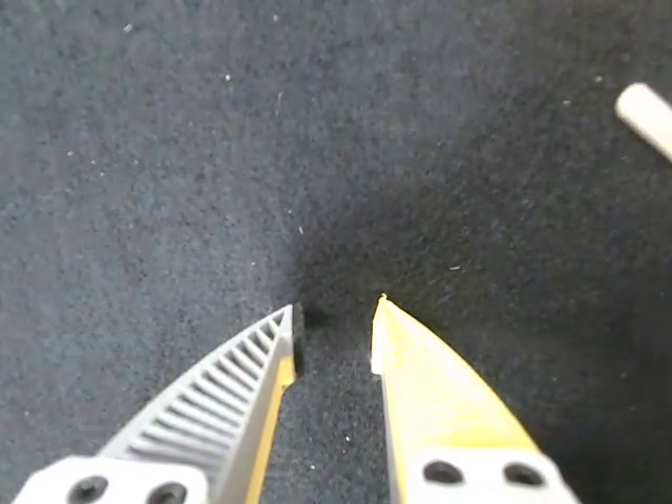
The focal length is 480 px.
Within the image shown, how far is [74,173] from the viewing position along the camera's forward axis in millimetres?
122

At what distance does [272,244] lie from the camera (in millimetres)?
120

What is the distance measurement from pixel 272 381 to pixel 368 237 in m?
0.041

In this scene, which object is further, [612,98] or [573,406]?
[573,406]

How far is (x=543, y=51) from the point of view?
102 mm

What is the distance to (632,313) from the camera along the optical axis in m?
0.115

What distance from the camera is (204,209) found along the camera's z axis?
0.392 ft

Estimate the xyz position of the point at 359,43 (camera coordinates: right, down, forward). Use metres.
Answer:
(0.008, -0.045, 0.106)

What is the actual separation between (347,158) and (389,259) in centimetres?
2.7

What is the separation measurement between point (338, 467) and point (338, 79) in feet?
0.339

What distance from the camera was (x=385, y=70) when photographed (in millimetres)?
107

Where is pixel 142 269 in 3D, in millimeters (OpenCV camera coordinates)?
(-48, 6, 127)

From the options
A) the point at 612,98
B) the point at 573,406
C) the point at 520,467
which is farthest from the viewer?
the point at 573,406

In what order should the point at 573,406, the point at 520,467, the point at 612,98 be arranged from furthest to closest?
the point at 573,406
the point at 612,98
the point at 520,467

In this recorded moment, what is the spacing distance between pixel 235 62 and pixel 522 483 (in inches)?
3.91

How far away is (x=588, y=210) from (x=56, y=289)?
13.7 centimetres

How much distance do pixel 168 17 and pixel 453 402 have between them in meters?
0.102

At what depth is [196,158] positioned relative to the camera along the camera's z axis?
0.381 ft

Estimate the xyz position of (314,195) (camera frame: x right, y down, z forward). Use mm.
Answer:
(-2, -12, 115)

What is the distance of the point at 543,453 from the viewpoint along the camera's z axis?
0.128 meters

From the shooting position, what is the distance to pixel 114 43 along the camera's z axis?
0.112 metres

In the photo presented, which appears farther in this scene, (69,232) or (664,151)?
(69,232)
